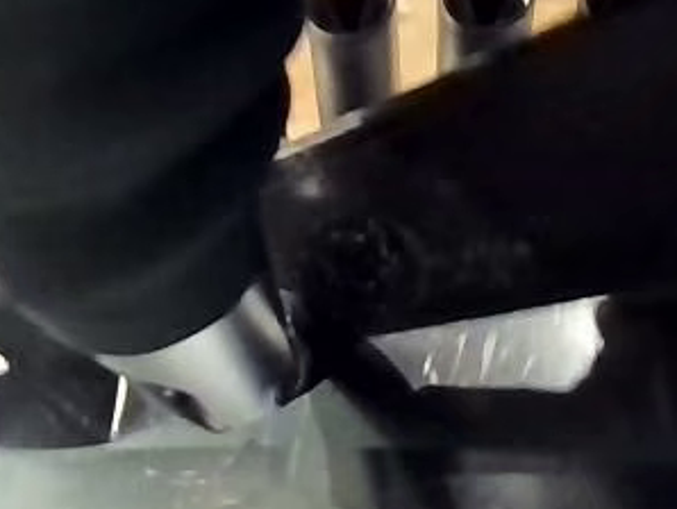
> Determine whether the spot at [105, 301] is located at a distance greater than 1.8 inches from the camera.
yes
> Distance of the spot at [5, 496] from the lens, in inches?
5.6
> Estimate depth: the spot at [298, 19]. In inches, please.
2.7
> Tell me by how much the spot at [341, 35] is farther from the camera than the spot at [255, 207]. In inches, please.
1.7
